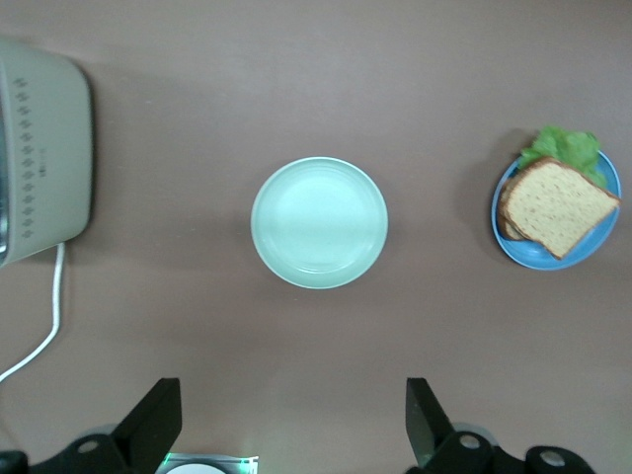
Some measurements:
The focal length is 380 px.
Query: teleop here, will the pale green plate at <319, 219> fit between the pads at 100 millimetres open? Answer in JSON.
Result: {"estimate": false}
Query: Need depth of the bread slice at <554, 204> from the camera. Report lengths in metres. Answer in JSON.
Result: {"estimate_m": 0.541}
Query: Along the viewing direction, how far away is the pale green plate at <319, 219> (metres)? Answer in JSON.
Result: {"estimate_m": 0.582}
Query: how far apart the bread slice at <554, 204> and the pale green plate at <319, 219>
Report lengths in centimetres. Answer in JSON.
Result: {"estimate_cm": 33.8}
